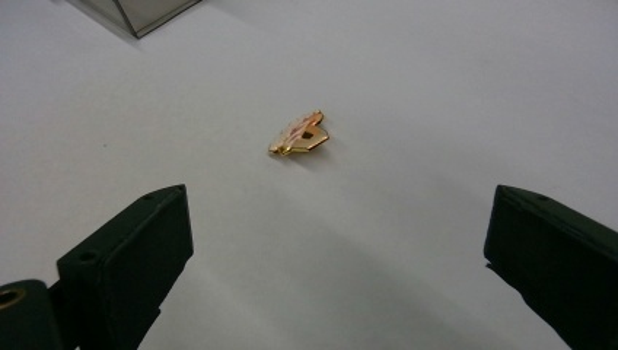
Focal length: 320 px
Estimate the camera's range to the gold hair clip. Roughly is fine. 168 mm
